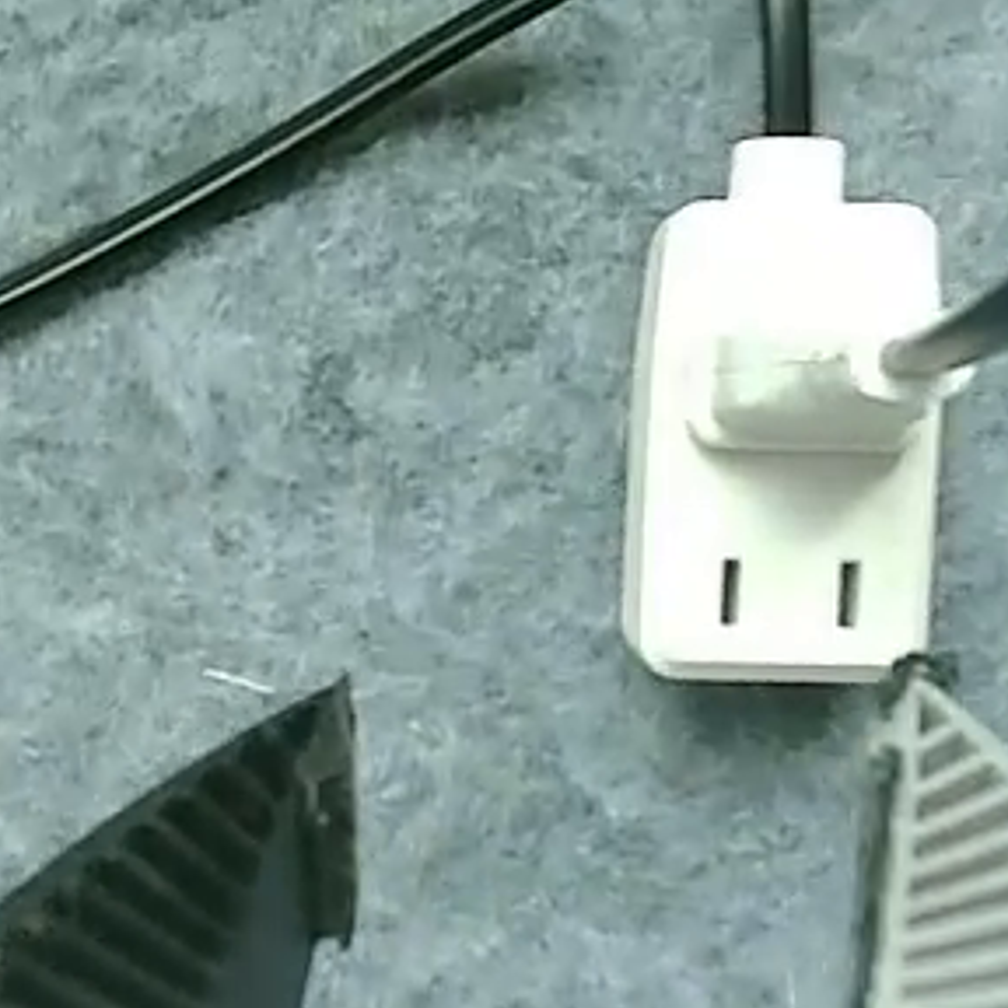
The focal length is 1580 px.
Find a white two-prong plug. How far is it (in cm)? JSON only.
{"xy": [778, 453], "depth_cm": 15.8}
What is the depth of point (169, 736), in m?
0.180
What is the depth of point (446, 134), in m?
0.177
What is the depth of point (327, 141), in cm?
17.7
